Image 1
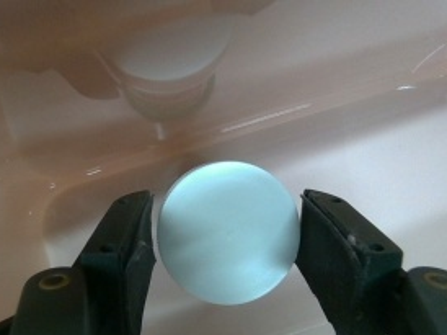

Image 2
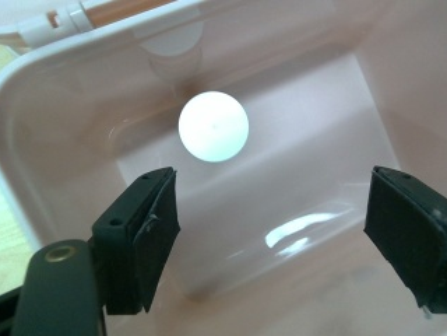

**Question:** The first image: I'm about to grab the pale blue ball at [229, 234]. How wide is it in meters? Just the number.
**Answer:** 0.033

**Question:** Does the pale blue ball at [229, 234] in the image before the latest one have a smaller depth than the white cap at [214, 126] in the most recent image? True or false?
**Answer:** True.

